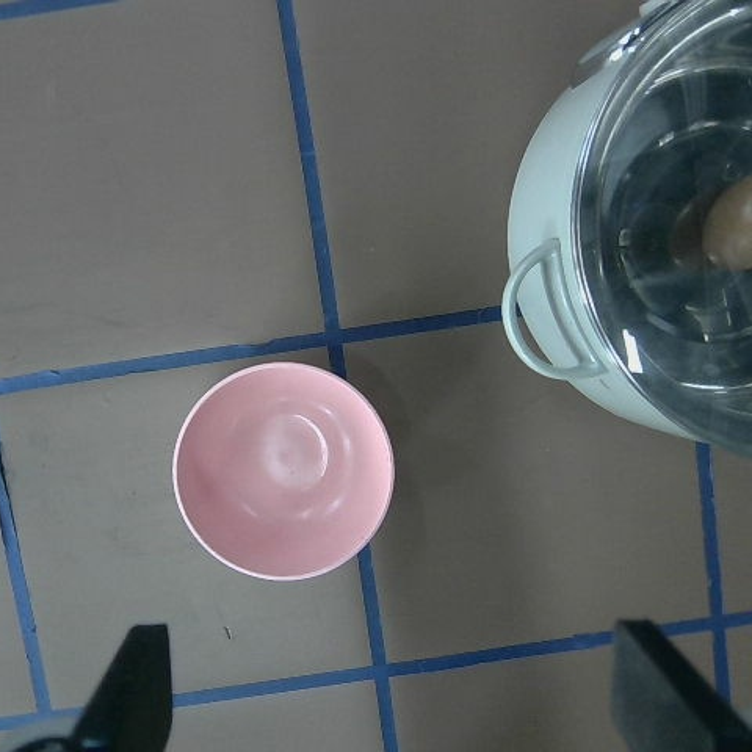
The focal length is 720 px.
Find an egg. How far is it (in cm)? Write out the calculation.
Position in the image: (744, 227)
Edge pixels: (745, 269), (748, 176)
Span in pixels = √((748 - 745)² + (269 - 176)²) = 93 px
True span ≈ 5.2 cm
Depth = focal length · true span / span in pixels = 720 · 5.2 / 93 = 40.3 cm
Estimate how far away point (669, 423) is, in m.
0.38
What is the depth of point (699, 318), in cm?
43.3
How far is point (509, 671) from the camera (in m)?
0.51
